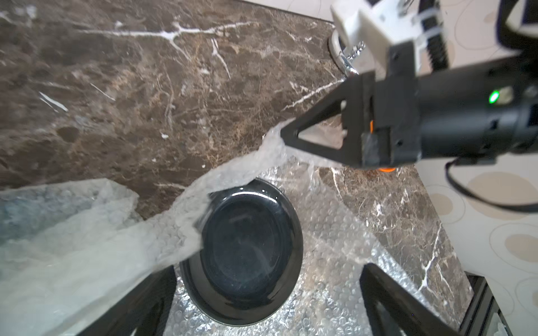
**Tell the distance of the fingers tips to the dark grey plate at (x=247, y=253). (Unit: centimeters) Digits only.**
14.3

